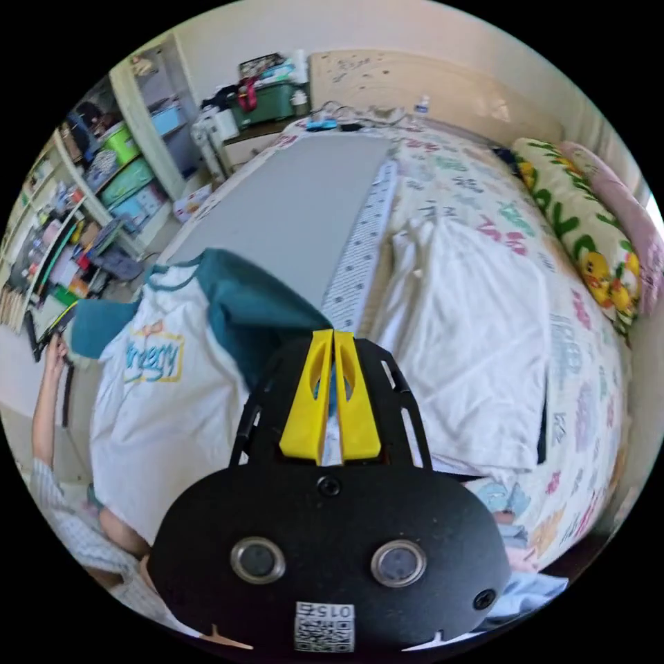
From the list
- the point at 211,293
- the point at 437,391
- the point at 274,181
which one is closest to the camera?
the point at 437,391

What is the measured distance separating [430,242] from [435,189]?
451 mm

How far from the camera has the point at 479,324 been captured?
0.983 feet

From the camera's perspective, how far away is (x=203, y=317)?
407 millimetres

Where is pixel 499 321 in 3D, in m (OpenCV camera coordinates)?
(0.317, -0.032, 0.297)

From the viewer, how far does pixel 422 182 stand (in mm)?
575

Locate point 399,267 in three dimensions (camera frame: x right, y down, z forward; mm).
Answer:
(133, -144, 373)

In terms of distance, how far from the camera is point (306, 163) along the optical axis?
68.0cm

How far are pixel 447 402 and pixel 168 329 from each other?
0.650m

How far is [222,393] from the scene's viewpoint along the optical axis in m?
0.342

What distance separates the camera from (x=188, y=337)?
395 millimetres

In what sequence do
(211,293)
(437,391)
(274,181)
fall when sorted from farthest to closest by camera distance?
(274,181)
(211,293)
(437,391)

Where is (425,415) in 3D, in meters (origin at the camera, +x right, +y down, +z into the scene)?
(0.147, 0.123, 0.282)

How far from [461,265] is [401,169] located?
0.625 meters

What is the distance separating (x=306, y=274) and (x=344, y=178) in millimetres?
488

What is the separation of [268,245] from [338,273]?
217 mm

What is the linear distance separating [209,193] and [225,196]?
1.537 metres

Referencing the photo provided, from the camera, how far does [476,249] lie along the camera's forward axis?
1.122 feet

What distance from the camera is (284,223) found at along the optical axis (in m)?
0.506

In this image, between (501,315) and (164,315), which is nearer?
(501,315)

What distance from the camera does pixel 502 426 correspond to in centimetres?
25.1

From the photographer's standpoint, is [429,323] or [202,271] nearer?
[429,323]

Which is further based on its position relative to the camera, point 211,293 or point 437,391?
point 211,293
